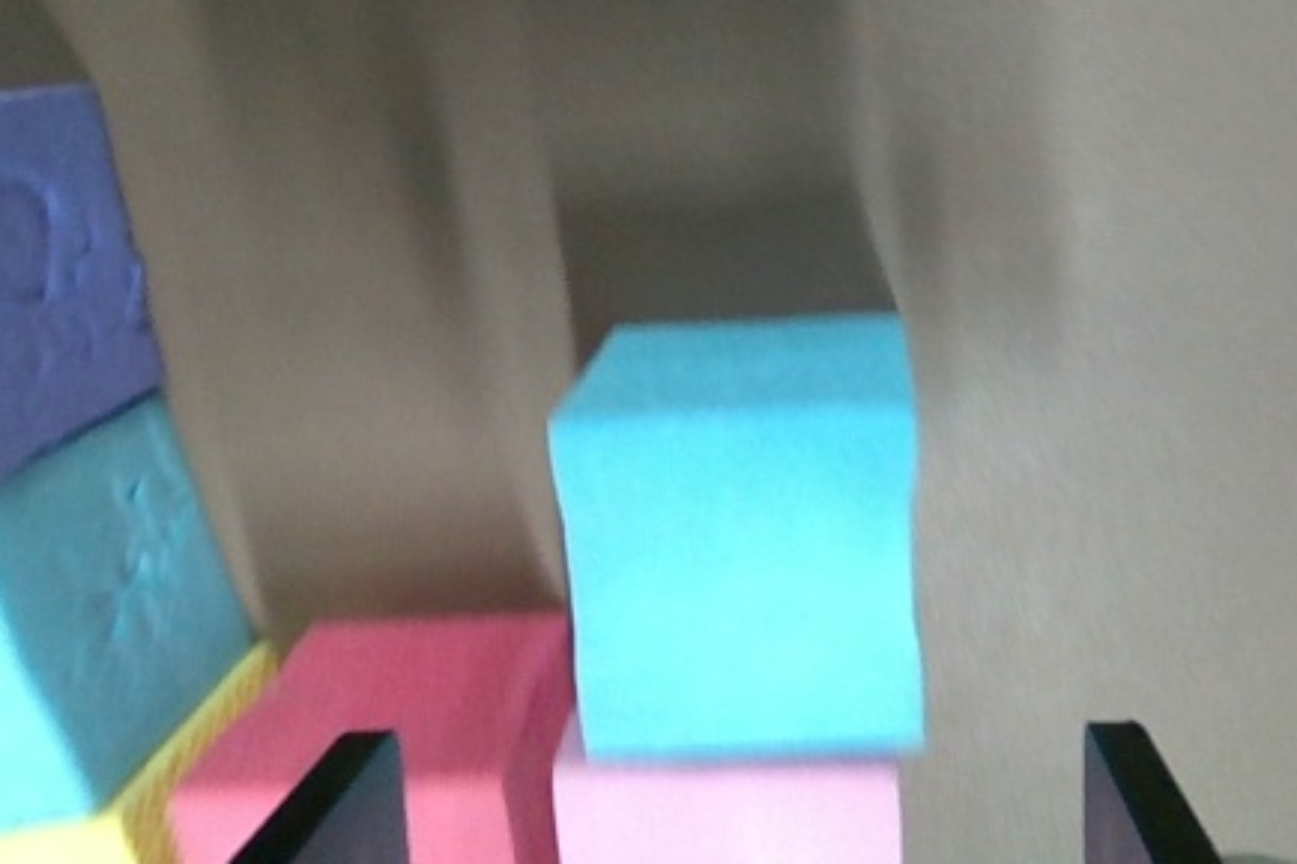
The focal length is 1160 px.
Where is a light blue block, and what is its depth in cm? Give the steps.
Position in the image: (733, 461)
Opposite edges: (566, 544), (910, 532)
Size in the image = √((910 - 566)² + (544 - 532)²) = 344 px
Actual size ≈ 5.5 cm
Distance = focal length · actual size / size in the image = 1160 · 5.5 / 344 = 18.5 cm
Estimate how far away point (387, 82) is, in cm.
22.5
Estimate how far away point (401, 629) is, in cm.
25.0
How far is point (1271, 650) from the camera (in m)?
0.25
